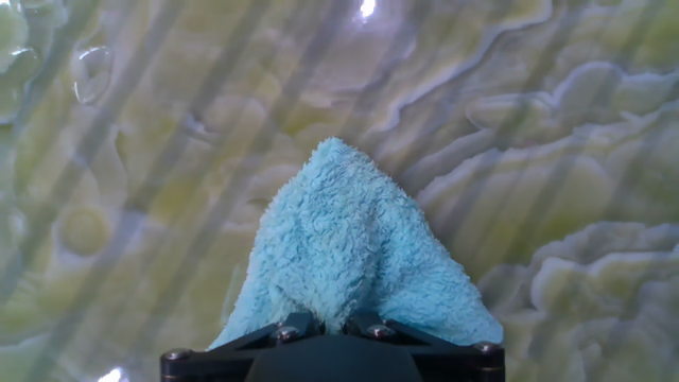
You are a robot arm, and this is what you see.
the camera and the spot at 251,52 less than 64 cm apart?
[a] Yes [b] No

a

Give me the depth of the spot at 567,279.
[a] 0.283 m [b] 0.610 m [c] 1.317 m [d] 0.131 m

a

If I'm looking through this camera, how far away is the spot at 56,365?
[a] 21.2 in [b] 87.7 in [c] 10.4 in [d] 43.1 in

c

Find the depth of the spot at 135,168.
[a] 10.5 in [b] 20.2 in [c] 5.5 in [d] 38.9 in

a

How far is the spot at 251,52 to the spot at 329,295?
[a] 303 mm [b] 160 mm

b

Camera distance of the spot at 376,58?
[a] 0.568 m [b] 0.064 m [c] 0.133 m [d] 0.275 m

d

